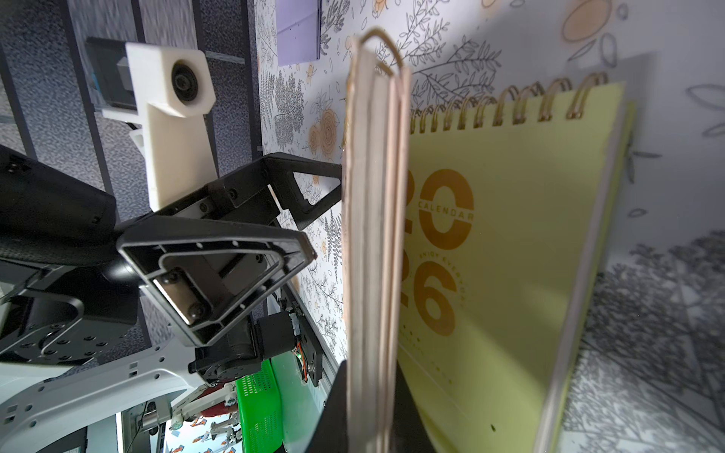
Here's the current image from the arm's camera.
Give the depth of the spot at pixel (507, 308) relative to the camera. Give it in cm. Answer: 10.9
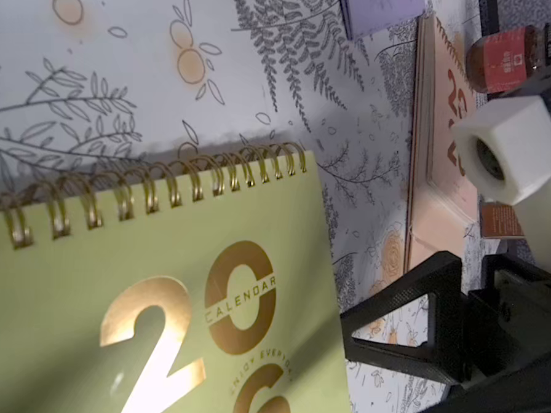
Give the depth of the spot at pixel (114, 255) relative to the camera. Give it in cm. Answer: 10.7
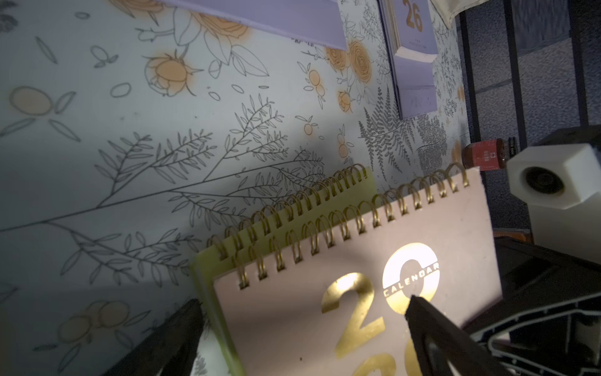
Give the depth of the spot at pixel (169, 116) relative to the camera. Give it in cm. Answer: 10.2
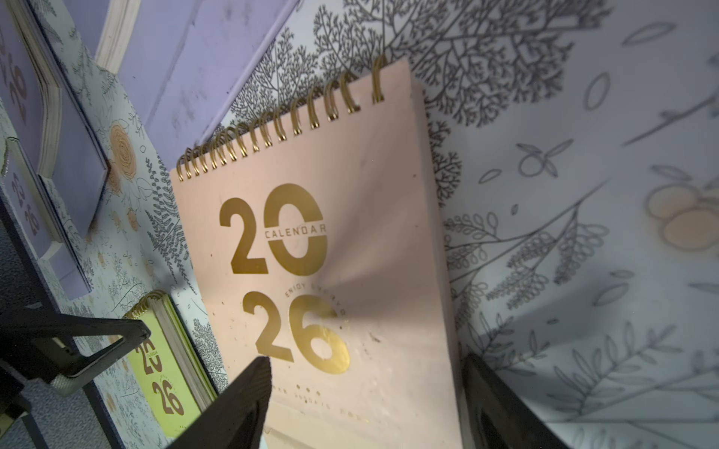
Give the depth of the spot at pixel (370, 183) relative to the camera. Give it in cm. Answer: 8.4
